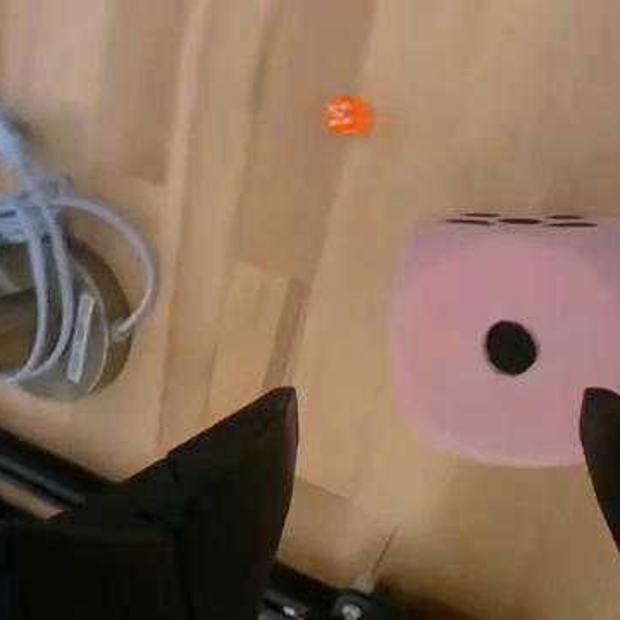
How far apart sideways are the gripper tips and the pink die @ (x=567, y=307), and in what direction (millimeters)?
Should be 44 millimeters right.
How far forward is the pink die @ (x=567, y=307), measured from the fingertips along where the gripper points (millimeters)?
Around 58 millimeters forward.
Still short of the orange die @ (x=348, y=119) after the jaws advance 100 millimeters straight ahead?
Yes
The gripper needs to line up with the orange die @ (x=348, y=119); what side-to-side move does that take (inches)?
Roughly 1.0 inches left for the orange die @ (x=348, y=119).
